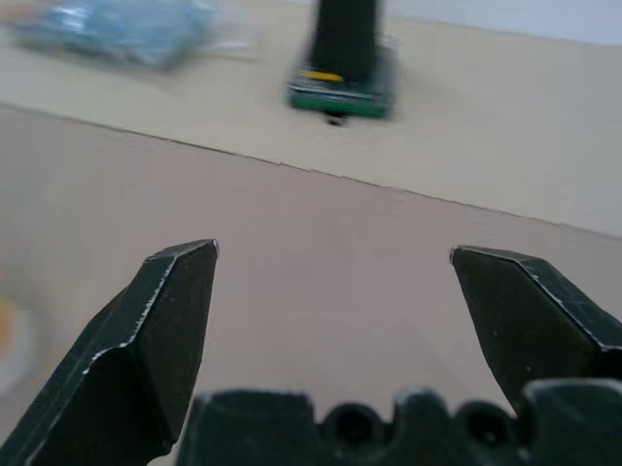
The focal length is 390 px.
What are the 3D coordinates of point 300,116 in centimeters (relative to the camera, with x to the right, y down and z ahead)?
(-0.5, -12.0, 39.8)

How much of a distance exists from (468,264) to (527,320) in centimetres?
2.4

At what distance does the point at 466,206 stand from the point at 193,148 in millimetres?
245

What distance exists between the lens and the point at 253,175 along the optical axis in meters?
0.330

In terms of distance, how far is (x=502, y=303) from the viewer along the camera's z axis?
0.079 metres

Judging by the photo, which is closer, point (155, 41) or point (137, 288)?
point (137, 288)

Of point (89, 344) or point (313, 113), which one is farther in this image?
point (313, 113)

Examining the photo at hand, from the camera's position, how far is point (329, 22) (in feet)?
1.232

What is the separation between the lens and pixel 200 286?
0.282 feet

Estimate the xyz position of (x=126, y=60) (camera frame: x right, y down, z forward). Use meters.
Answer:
(-0.218, -0.209, 0.463)

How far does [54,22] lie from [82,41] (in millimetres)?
37

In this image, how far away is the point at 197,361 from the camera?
0.081m

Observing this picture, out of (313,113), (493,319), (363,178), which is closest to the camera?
(493,319)

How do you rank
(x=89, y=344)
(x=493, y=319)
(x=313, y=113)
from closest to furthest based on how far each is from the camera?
1. (x=89, y=344)
2. (x=493, y=319)
3. (x=313, y=113)

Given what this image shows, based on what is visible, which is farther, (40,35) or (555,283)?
(40,35)

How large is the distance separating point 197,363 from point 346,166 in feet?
0.920

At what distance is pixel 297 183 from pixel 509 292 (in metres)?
0.256

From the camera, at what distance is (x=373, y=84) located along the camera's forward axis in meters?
0.398

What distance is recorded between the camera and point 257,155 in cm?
34.9

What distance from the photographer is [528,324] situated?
71 millimetres

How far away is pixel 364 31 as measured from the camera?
0.380 meters

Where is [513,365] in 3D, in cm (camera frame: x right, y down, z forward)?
(4.1, 2.7, 7.5)
